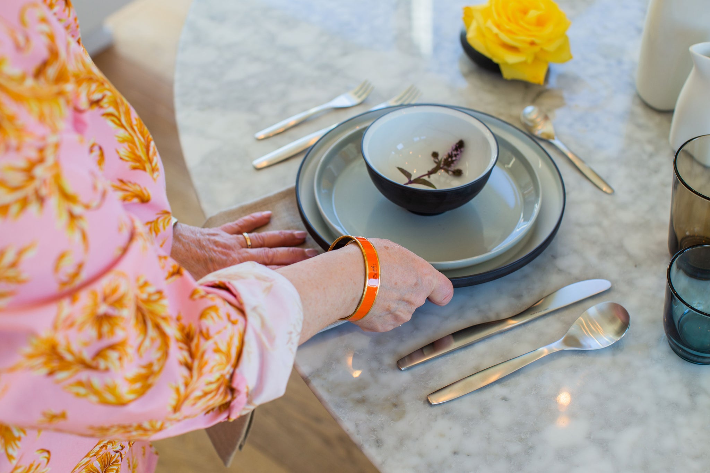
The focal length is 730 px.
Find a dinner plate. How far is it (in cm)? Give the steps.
Pixel: (505, 143)
Edges: (296, 177), (562, 211)
Span in pixels = √((562 − 296)² + (211 − 177)²) = 268 px
Actual span ≈ 26.9 cm
Distance = focal length × actual span ÷ span in pixels = 730 × 26.9 ÷ 268 = 73.3 cm
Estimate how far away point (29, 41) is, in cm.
46.4
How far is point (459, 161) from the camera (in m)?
0.757
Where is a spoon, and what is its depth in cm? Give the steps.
Pixel: (576, 338)
Edges: (430, 401), (627, 313)
Span in pixels = √((627 − 430)² + (401 − 313)²) = 216 px
Actual span ≈ 19.1 cm
Distance = focal length × actual span ÷ span in pixels = 730 × 19.1 ÷ 216 = 64.6 cm
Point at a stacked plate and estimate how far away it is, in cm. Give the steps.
Pixel: (449, 233)
Edges: (296, 188), (560, 218)
Span in pixels = √((560 − 296)² + (218 − 188)²) = 266 px
Actual span ≈ 26.9 cm
Distance = focal length × actual span ÷ span in pixels = 730 × 26.9 ÷ 266 = 73.8 cm
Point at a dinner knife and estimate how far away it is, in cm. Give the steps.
Pixel: (505, 324)
Edges: (397, 364), (608, 281)
Span in pixels = √((608 − 397)² + (364 − 281)²) = 227 px
Actual span ≈ 20.5 cm
Distance = focal length × actual span ÷ span in pixels = 730 × 20.5 ÷ 227 = 65.9 cm
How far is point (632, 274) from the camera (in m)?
0.694
